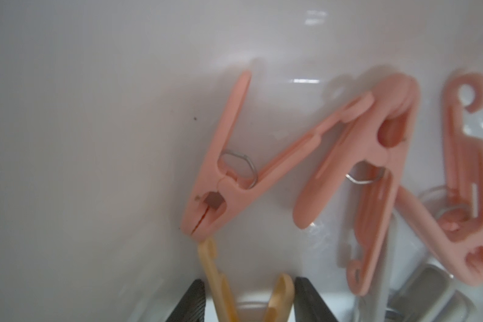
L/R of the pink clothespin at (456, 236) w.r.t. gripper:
right
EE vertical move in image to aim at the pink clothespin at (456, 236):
up
